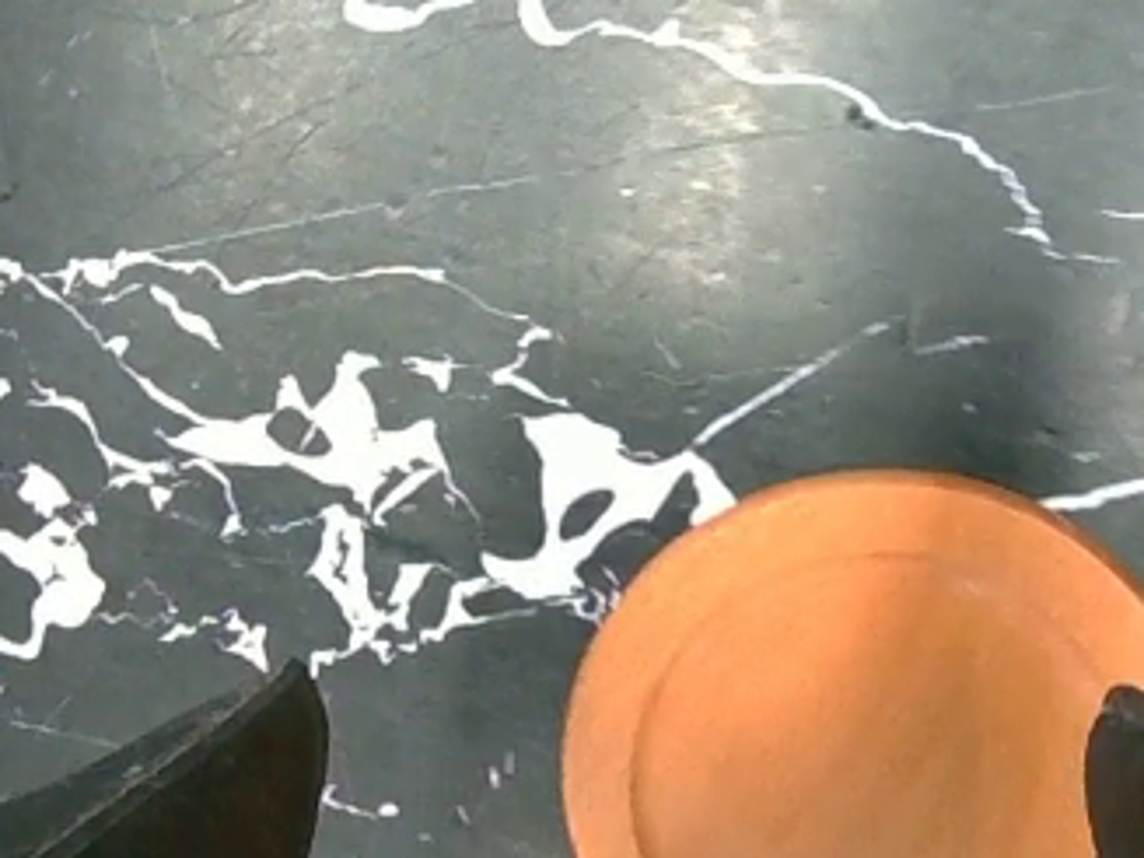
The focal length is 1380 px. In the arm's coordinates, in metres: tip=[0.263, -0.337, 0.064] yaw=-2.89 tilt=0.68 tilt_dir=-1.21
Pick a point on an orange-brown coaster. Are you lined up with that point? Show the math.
Orange-brown coaster: at (834, 709)
Where the gripper would land if lowered straight down: (726, 627)
Gap right in the image: about 0.015 m
Gap up in the image: about -0.011 m
Image right, in the arm's axes = (cos(yaw), sin(yaw)) = (cos(-2.89), sin(-2.89)) = (-0.969, -0.249)
Image up, in the arm's axes = (-sin(yaw), cos(yaw)) = (0.249, -0.969)
Move = gap right * image right + gap up * image up = 0.015 * (-0.969, -0.249) + (-0.011) * (0.249, -0.969) = (-0.017, 0.007) m
Goal = tip + move = (0.263, -0.337) + (-0.017, 0.007) = (0.246, -0.330) m
Distance to move = sqrt((-0.017)^2 + 0.007^2) = 0.018 m
Lined up (within 0.02 m)? 0.018 < 0.02, so yes
